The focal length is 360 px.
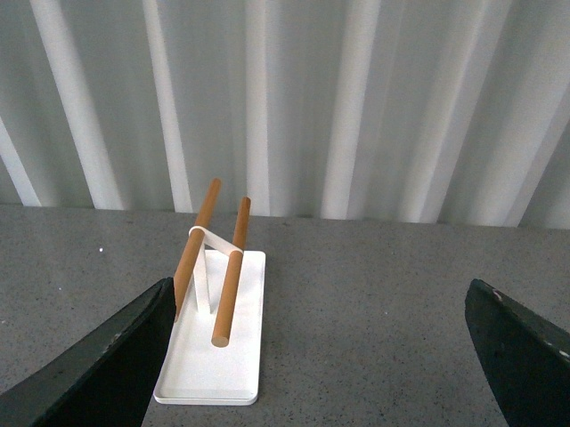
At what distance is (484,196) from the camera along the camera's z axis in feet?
2.18

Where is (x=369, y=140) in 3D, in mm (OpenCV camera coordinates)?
(144, -132, 605)

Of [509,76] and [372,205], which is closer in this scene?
[509,76]

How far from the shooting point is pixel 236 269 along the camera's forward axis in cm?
36.5

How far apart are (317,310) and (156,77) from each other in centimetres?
42.1

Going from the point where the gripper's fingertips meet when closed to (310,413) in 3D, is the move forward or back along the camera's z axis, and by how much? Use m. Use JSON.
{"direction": "forward", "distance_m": 0.254}

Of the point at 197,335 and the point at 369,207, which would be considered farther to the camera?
the point at 369,207

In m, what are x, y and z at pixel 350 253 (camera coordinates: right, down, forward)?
(0.109, 0.058, 0.593)

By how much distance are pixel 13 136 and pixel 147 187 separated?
22.7 centimetres

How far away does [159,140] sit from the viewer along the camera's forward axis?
629 millimetres

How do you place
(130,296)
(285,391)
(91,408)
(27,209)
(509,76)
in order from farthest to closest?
(27,209)
(509,76)
(130,296)
(285,391)
(91,408)

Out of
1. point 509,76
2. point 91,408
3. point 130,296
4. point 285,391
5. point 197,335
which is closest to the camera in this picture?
point 91,408

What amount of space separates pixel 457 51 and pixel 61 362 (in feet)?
1.99

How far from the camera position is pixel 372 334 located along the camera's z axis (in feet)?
1.47

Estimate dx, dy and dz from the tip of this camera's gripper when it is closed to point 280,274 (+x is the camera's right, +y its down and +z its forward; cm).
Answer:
(-1.5, 6.3, 43.7)

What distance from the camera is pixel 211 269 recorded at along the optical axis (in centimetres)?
53.2

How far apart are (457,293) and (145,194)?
584 millimetres

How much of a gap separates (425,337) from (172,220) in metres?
0.46

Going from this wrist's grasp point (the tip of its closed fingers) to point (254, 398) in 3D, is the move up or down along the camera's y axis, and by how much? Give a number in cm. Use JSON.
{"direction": "down", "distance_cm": 16.4}

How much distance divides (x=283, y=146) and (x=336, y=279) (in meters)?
0.24

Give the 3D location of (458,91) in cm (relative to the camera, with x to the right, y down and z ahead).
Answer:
(26.4, -19.4, 53.7)

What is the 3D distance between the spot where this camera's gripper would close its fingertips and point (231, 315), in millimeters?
226

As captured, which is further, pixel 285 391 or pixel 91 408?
pixel 285 391

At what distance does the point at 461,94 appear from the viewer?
1.777 feet

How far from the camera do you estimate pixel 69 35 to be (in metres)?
0.51

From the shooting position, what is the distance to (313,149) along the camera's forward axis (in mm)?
640

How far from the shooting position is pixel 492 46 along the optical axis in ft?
1.69
